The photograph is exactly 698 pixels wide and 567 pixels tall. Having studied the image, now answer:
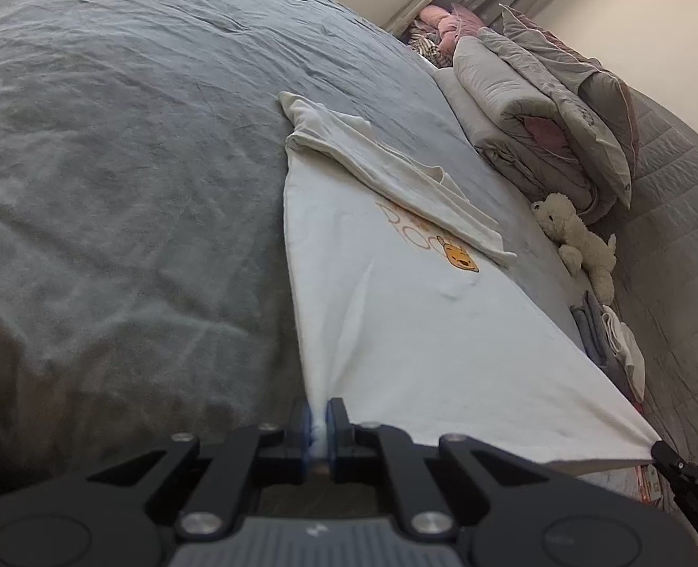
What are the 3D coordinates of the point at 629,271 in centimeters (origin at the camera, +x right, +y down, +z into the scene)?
(81.9, -5.2, 93.6)

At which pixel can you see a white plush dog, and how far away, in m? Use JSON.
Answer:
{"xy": [577, 239], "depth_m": 0.859}

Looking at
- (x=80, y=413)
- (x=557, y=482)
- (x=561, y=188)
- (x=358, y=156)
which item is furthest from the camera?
(x=561, y=188)

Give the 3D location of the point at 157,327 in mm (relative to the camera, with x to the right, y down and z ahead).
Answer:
(-103, 22, 194)

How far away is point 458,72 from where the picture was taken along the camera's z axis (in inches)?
44.09

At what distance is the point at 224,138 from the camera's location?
33.1 centimetres

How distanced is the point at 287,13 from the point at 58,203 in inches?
32.62

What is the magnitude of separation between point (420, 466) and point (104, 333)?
169 millimetres

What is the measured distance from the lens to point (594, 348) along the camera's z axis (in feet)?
2.082

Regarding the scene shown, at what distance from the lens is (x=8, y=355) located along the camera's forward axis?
0.433 ft

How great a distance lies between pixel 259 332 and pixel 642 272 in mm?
1120

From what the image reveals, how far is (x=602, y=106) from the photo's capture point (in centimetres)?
84.4

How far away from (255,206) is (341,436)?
0.237 meters

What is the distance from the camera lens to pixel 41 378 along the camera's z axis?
0.455 feet

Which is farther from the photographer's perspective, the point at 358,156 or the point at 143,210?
the point at 358,156

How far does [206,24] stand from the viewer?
485 millimetres

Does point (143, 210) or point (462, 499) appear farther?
point (143, 210)

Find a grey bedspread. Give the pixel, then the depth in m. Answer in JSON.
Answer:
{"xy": [84, 197], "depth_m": 0.209}

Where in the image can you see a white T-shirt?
(406, 324)

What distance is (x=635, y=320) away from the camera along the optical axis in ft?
2.807
